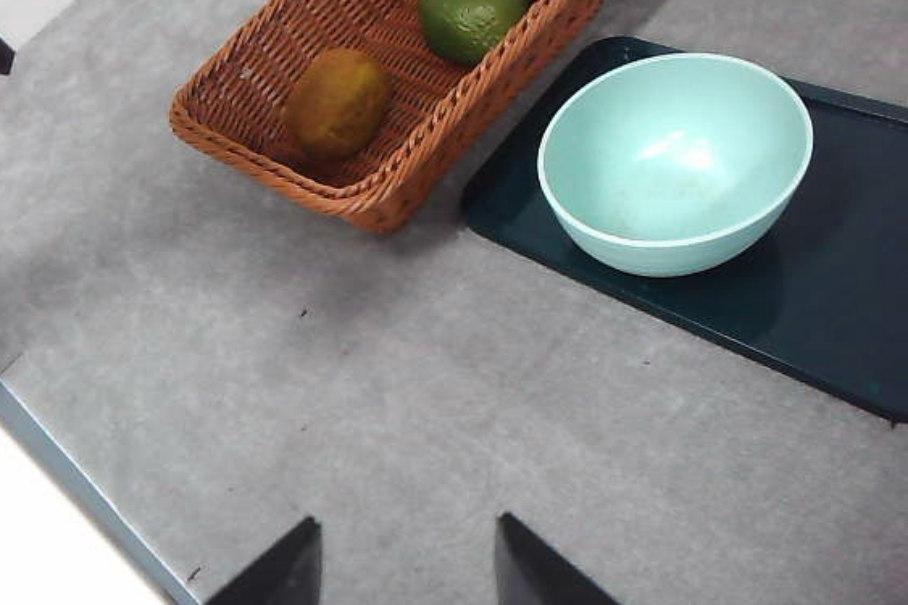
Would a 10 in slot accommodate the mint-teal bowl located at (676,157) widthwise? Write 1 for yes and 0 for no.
1
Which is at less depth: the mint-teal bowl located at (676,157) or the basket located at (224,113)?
mint-teal bowl
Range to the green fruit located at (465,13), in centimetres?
43.3
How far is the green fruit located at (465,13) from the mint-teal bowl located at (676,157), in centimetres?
15.3
